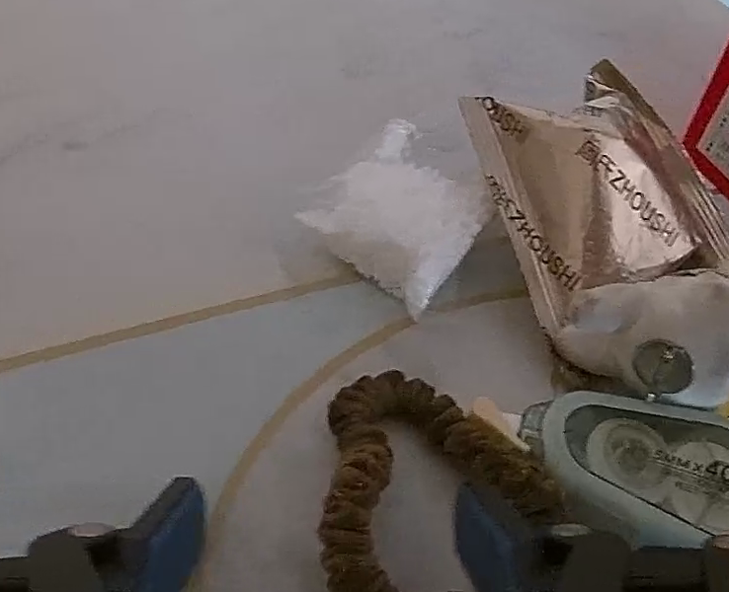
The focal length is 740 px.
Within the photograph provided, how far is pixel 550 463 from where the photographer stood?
0.18 meters

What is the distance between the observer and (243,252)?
22.5cm

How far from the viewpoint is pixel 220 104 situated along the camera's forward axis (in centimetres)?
27.6

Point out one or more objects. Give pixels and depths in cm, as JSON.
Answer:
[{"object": "brown scrunchie", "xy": [415, 501], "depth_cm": 17.7}]

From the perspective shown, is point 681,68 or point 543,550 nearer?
point 543,550

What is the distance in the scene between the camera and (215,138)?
0.26m

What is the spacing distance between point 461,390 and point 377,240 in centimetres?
5.1

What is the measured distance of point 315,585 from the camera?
158 millimetres

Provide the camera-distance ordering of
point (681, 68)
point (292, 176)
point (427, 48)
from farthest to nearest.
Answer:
point (681, 68) > point (427, 48) > point (292, 176)

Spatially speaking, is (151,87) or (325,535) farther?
(151,87)

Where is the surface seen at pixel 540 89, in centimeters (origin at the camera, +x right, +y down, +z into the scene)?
(8.4, -9.9, 33.7)

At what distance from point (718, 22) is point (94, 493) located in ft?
1.75

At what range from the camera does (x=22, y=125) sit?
24.7 centimetres

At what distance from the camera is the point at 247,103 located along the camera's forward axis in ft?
0.92

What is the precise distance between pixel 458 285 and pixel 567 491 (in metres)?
0.08

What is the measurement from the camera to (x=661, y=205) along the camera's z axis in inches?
8.98

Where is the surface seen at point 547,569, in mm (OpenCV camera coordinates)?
(26, 38, 98)

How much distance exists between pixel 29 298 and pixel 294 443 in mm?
87
